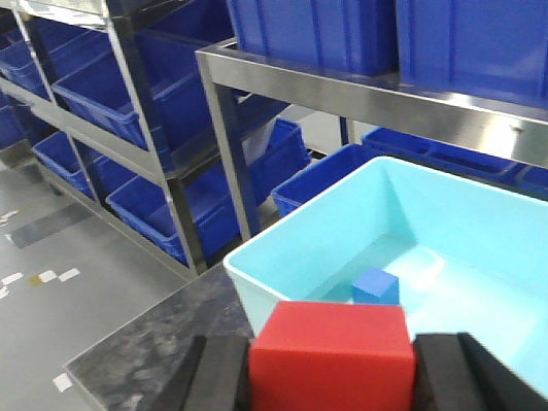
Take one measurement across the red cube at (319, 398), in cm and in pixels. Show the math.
Physical span ≈ 3.3 cm
Edge pixels: (252, 398), (411, 398)
Apparent span = 411 - 252 = 159 px
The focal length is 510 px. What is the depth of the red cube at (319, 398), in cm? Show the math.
Depth = focal length × physical span / apparent span = 510 × 3.3 / 159 = 10.6 cm
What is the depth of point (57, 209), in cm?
212.5
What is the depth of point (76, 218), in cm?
217.5
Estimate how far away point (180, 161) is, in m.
1.340
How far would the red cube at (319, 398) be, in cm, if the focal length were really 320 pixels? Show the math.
Depth = focal length × physical span / apparent span = 320 × 3.3 / 159 = 6.6 cm
